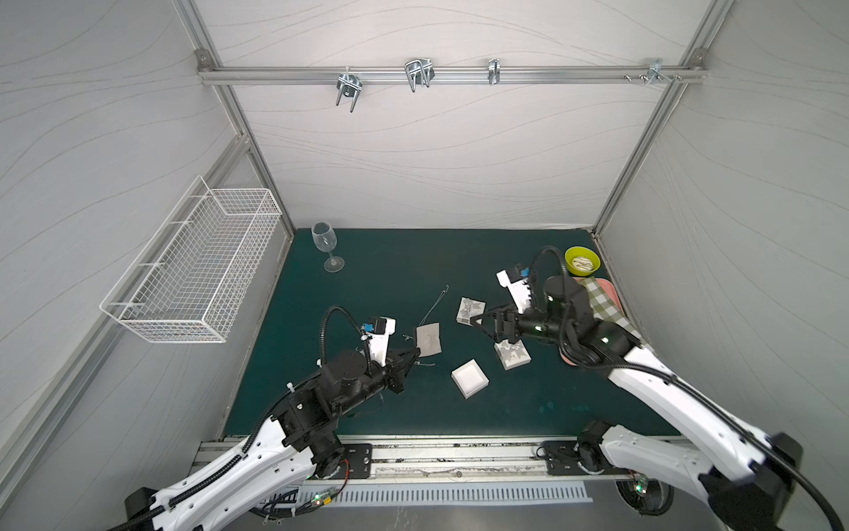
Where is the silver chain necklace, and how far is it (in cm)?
(428, 314), 101.2 cm
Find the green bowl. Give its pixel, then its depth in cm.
(580, 261), 110.7 cm
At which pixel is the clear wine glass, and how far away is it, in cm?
(323, 234), 98.8 cm
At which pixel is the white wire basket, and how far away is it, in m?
(192, 279), 0.701 m
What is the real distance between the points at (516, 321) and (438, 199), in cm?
63.7
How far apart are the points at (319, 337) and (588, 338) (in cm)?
44.3
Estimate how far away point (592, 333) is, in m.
0.54
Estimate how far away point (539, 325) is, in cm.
60.6
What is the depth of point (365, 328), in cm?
61.8
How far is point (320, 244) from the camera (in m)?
1.04
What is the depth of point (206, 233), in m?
0.76
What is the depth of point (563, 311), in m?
0.55
